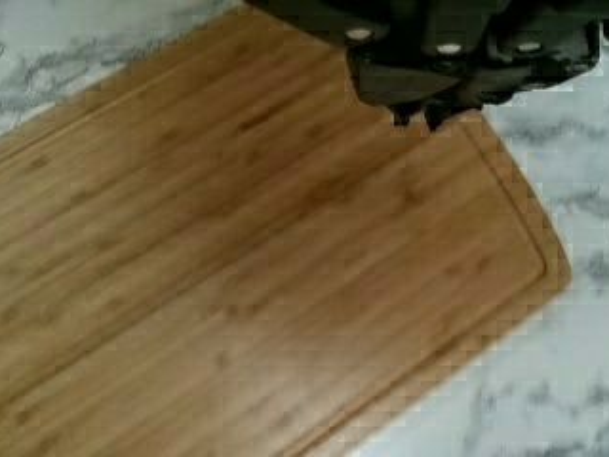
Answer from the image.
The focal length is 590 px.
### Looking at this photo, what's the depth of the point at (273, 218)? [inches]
around 15.5 inches

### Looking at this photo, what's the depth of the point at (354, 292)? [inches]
around 15.0 inches

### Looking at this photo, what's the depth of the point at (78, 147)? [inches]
around 15.9 inches

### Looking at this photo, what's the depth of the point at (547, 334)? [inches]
around 15.5 inches

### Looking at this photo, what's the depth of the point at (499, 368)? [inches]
around 15.2 inches

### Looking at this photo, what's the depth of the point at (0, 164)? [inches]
around 15.8 inches

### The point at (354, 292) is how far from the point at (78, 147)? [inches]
around 8.3 inches

